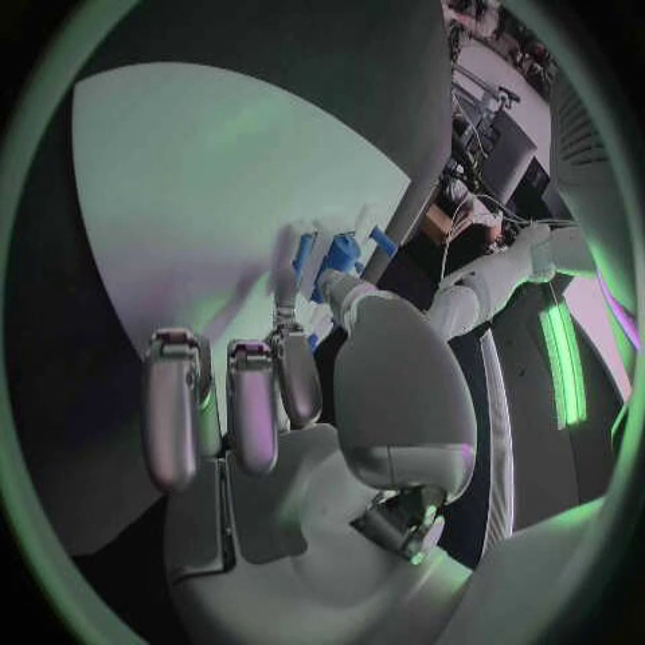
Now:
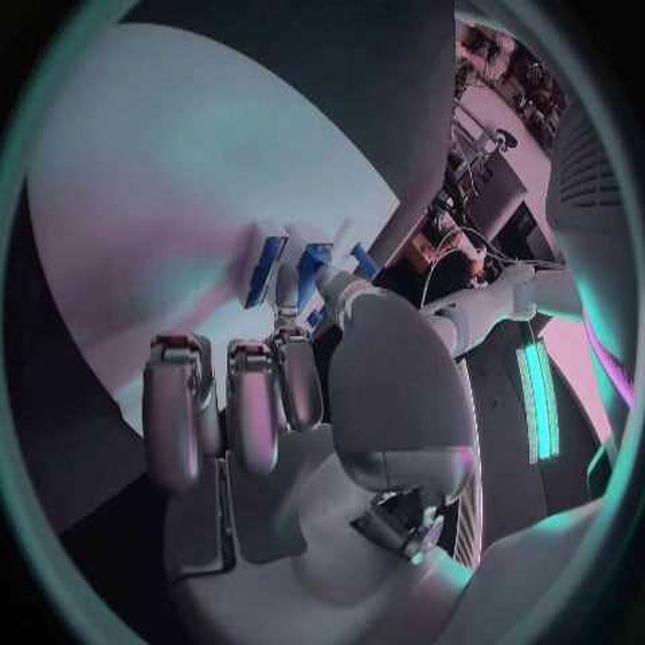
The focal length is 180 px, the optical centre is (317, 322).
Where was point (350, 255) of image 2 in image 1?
[369, 239]
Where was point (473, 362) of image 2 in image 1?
[498, 330]
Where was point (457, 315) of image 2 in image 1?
[477, 283]
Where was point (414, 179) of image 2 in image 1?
[422, 155]
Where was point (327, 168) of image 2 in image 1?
[344, 165]
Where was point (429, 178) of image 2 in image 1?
[436, 150]
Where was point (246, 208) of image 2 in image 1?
[281, 213]
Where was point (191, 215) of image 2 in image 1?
[237, 226]
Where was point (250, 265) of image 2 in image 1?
[287, 262]
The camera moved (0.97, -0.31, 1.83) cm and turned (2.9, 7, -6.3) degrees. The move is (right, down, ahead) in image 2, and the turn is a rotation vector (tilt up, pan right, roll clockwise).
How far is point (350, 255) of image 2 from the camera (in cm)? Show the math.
Match in image 1: (369, 239)
Lens distortion: too large to triangulate
Estimated depth ≈ 26.8 cm
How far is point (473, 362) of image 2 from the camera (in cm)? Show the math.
Match in image 1: (498, 330)
Lens distortion: too large to triangulate
Estimated depth ≈ 223.5 cm
